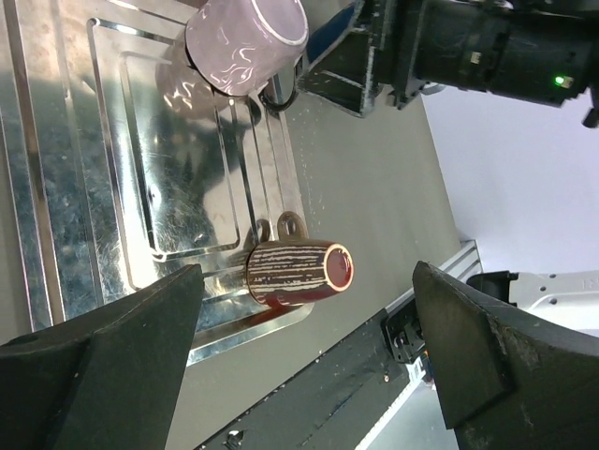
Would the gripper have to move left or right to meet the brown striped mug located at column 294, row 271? Left
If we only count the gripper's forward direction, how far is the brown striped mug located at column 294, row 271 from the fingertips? Around 94 millimeters
